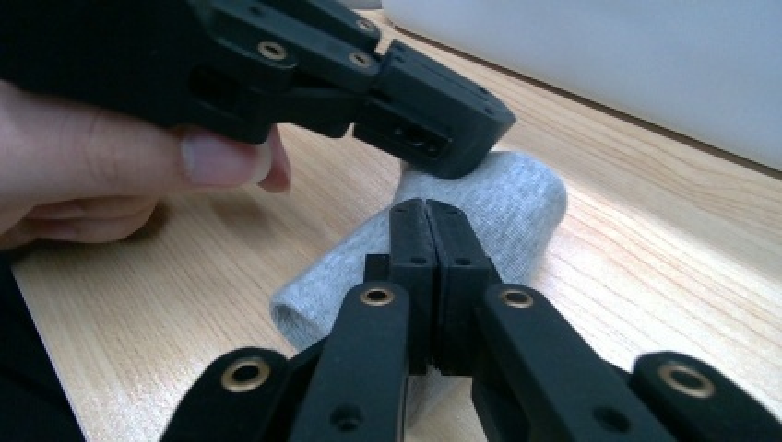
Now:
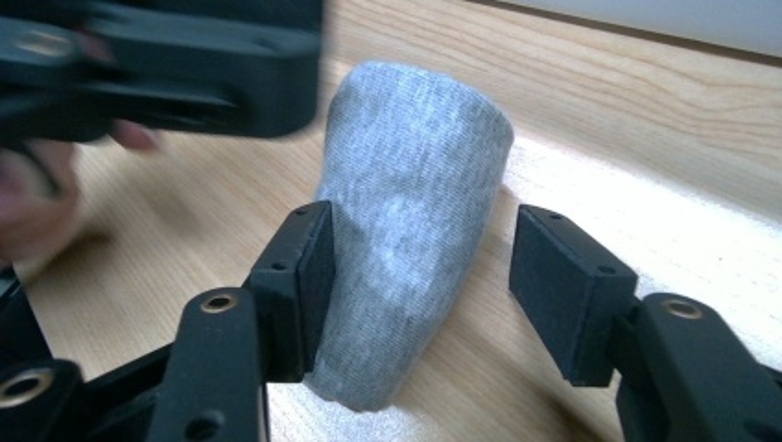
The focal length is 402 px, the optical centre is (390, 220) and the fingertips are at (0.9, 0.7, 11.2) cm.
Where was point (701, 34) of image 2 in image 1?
[694, 132]
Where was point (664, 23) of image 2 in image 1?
[667, 119]
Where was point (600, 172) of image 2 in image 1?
[621, 215]
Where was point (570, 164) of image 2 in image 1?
[597, 206]
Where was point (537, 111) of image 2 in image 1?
[568, 163]
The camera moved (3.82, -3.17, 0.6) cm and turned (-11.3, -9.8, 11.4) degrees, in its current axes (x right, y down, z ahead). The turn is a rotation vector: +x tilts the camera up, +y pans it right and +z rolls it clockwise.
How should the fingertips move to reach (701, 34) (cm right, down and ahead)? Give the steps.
In image 1: (694, 132)
Lens distortion: small
With the camera's turn undone = (694, 132) rotated by (11.3, 9.8, -11.4) degrees = (816, -64)
Disparity in x = 816 - 701 = 115 px
Pixels from centre = 816 - 390 = 426 px
Depth = (focal length * move right - pixels from centre * move ahead) / disparity = (402 * 3.82 - 426 * 0.6) / 115 = (1535.64 - 255.6) / 115 = 1280.04 / 115 = 11.1 cm
Right of the camera = (x - centre x) * depth / focal length = (701 - 390) * 11.1 / 402 = 8.6 cm
Down from the camera = (y - centre y) * depth / focal length = (34 - 220) * 11.1 / 402 = -5.1 cm
Offset = (right, down, depth) - fingertips = (8.6, -5.1, 11.1) - (0.9, 0.7, 11.2) = (7.7, -5.8, -0.1) cm
Between the fingers? no
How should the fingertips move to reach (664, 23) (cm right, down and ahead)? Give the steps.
In image 1: (667, 119)
Lens distortion: small
With the camera's turn undone = (667, 119) rotated by (11.3, 9.8, -11.4) degrees = (776, -72)
Disparity in x = 776 - 664 = 112 px
Pixels from centre = 776 - 390 = 386 px
Depth = (focal length * move right - pixels from centre * move ahead) / disparity = (402 * 3.82 - 386 * 0.6) / 112 = (1535.64 - 231.6) / 112 = 1304.04 / 112 = 11.6 cm
Right of the camera = (x - centre x) * depth / focal length = (664 - 390) * 11.6 / 402 = 7.9 cm
Down from the camera = (y - centre y) * depth / focal length = (23 - 220) * 11.6 / 402 = -5.7 cm
Offset = (right, down, depth) - fingertips = (7.9, -5.7, 11.6) - (0.9, 0.7, 11.2) = (7.0, -6.4, 0.4) cm
Between the fingers? no
